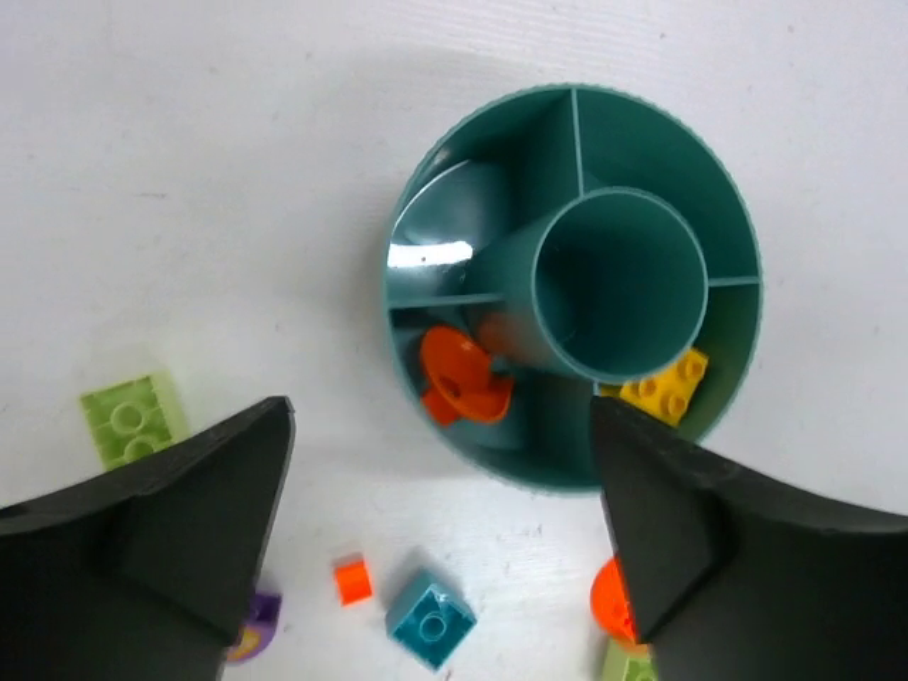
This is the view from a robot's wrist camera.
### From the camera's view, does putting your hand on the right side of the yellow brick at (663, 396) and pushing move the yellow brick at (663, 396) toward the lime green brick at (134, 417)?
yes

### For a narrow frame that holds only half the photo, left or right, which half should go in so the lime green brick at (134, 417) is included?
left

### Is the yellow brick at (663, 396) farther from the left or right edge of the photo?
left

